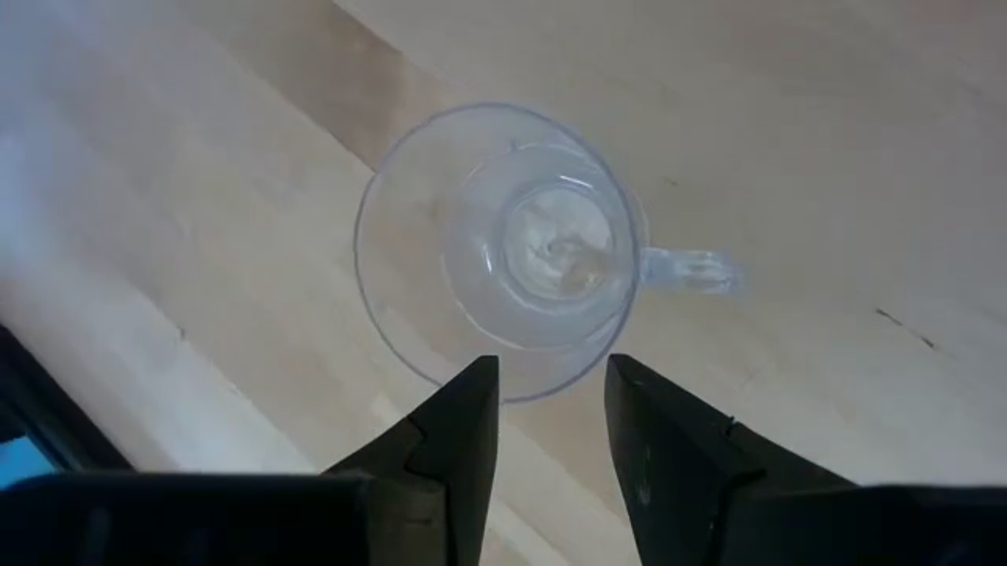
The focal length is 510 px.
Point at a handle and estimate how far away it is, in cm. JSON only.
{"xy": [694, 269], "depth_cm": 18.3}
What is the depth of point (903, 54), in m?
0.155
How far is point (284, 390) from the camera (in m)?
0.253
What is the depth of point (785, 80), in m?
0.167
